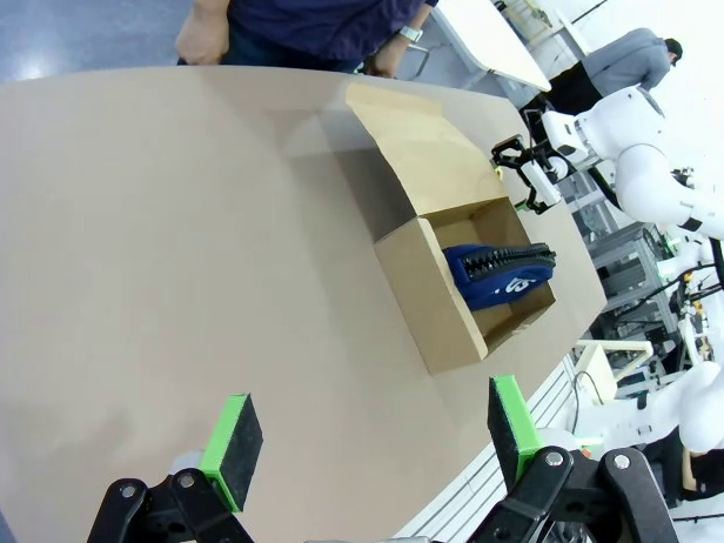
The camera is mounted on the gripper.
Give the depth of the spot at x=102, y=162 relative to the camera. [cm]
Answer:
Roughly 35.9 centimetres from the viewpoint.
How far from the camera would you say the spot at x=430, y=198 is (cm)?
Answer:
50.7 centimetres from the camera.
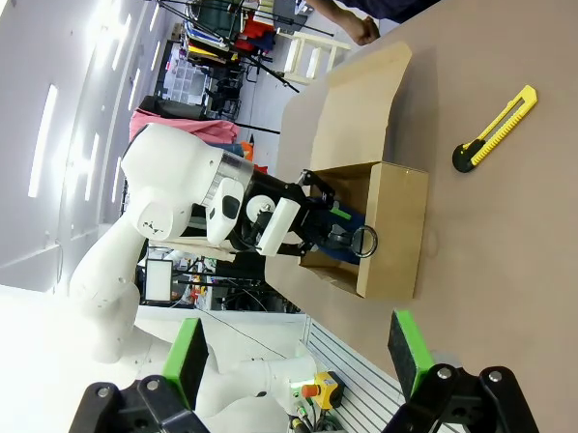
Give the depth of the spot at x=476, y=178 relative to the camera. [cm]
Answer:
Roughly 38.2 centimetres from the viewpoint.
How far from the camera would you say the spot at x=503, y=42 is (cm)?
Answer:
33.8 centimetres from the camera.
